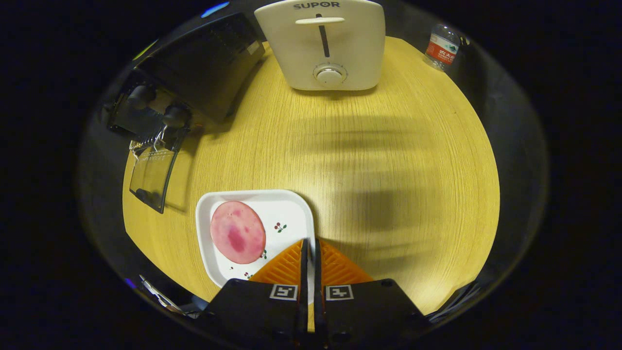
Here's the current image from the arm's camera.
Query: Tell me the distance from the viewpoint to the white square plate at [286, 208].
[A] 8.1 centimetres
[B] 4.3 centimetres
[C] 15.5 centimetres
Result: [C] 15.5 centimetres
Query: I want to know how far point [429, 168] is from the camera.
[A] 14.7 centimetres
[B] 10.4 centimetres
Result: [A] 14.7 centimetres
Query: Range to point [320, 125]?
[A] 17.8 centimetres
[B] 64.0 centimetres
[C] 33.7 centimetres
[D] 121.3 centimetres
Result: [A] 17.8 centimetres
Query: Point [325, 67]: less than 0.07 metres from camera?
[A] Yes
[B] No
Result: [B] No
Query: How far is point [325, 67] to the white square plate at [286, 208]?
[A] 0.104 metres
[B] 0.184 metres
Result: [B] 0.184 metres
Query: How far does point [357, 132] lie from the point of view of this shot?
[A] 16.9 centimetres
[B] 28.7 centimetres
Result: [A] 16.9 centimetres
